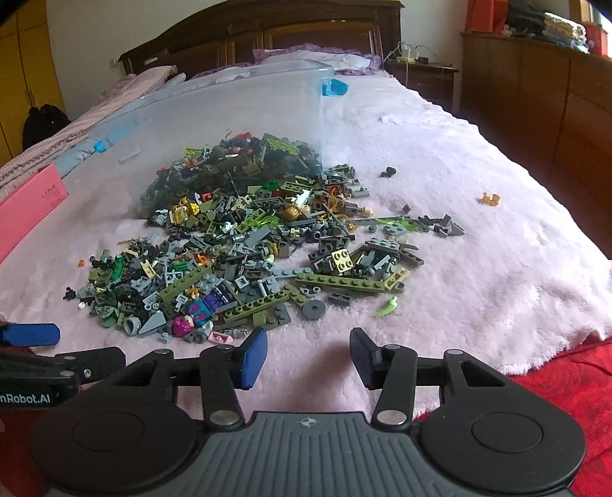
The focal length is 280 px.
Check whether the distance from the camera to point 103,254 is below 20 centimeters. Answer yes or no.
No.
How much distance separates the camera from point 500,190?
28.2 centimeters.
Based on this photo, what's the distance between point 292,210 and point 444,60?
209.2 centimeters.
